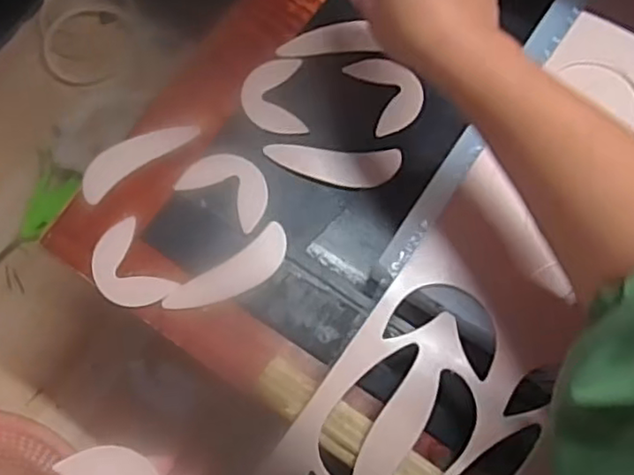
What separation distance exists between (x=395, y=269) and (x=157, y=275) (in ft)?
0.563

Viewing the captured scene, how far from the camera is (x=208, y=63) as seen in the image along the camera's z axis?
52.6 centimetres

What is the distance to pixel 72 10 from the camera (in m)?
0.862

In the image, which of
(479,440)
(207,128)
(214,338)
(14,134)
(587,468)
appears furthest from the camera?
(14,134)

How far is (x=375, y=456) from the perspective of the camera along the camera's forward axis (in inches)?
15.80

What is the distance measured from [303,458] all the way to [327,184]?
0.203m

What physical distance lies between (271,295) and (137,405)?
31.2 centimetres

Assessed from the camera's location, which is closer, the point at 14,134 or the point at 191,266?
the point at 191,266

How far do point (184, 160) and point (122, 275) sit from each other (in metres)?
0.104

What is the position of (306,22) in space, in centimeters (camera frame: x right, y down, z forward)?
(-1.2, -17.9, 54.1)

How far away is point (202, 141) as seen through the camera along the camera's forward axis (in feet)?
1.618

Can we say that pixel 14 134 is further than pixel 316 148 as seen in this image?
Yes

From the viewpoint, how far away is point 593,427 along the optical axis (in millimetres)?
322

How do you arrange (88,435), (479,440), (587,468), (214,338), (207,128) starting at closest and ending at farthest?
(587,468)
(479,440)
(214,338)
(207,128)
(88,435)

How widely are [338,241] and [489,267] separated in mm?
106

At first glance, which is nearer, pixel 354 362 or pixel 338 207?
pixel 354 362

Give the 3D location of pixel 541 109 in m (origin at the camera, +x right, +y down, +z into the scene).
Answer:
(0.115, -0.066, 0.353)

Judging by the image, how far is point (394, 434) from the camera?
40.3 cm

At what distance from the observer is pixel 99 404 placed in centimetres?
67.1

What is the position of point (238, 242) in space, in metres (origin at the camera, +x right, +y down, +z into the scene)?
(-0.060, 0.004, 0.464)

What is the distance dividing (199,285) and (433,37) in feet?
0.742

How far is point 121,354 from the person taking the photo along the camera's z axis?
2.260ft

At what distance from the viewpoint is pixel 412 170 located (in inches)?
19.54
